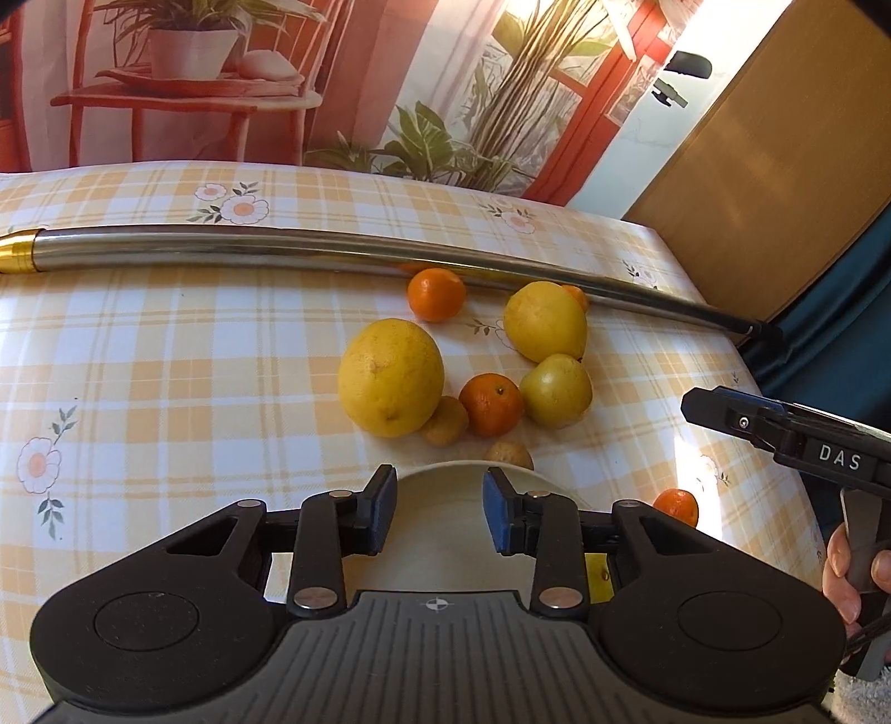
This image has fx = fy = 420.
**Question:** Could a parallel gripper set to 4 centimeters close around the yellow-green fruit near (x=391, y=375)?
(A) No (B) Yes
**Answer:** (A) No

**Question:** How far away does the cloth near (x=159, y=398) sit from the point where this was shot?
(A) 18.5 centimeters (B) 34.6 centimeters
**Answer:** (A) 18.5 centimeters

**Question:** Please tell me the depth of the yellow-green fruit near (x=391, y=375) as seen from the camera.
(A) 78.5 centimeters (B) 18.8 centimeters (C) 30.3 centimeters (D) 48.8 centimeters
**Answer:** (B) 18.8 centimeters

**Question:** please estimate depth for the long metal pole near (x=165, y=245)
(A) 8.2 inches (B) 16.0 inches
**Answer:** (A) 8.2 inches

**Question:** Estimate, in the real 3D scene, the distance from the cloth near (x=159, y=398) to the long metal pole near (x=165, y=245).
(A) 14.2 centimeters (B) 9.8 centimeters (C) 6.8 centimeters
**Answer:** (B) 9.8 centimeters

